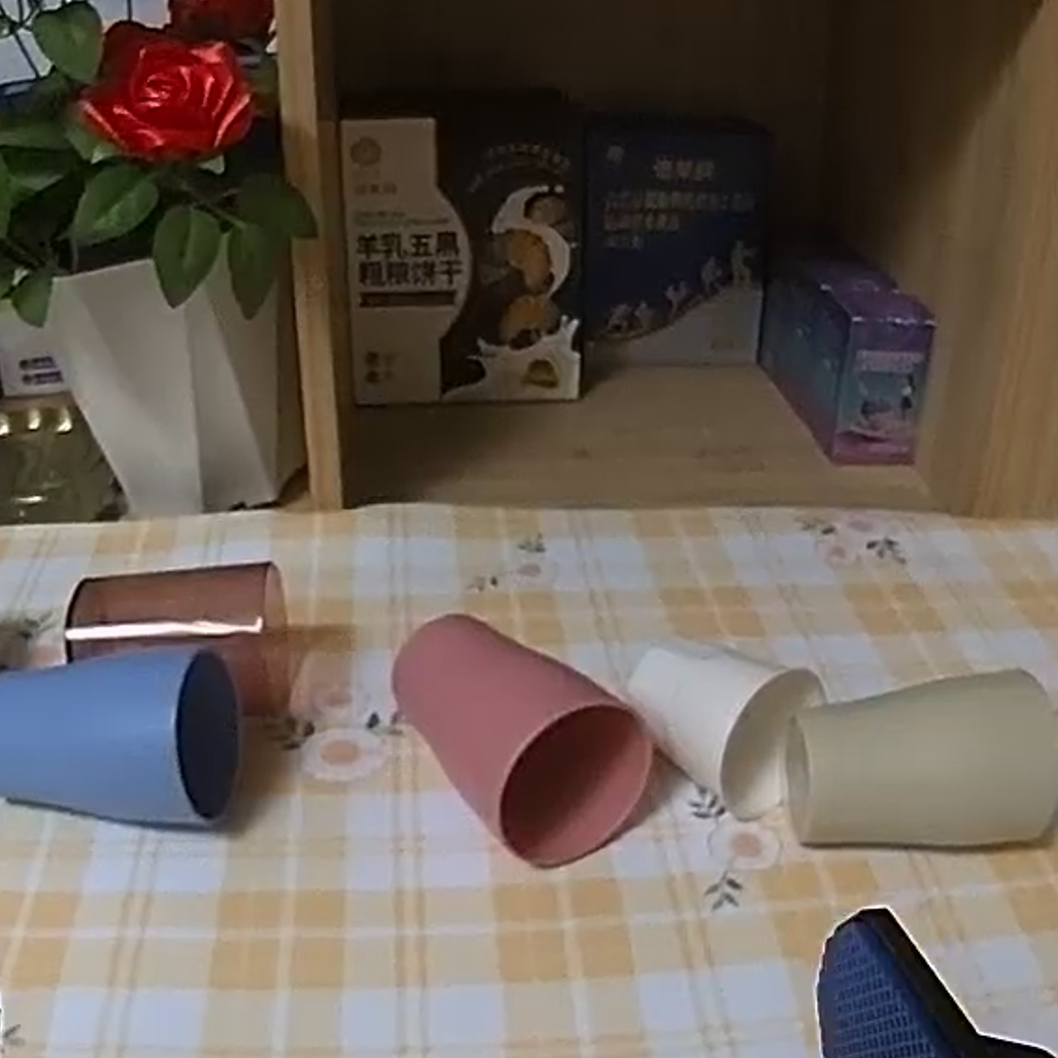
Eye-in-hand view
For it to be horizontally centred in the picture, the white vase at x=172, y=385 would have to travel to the right.
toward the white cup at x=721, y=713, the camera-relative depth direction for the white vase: closer
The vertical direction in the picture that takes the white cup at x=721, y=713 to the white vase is up.
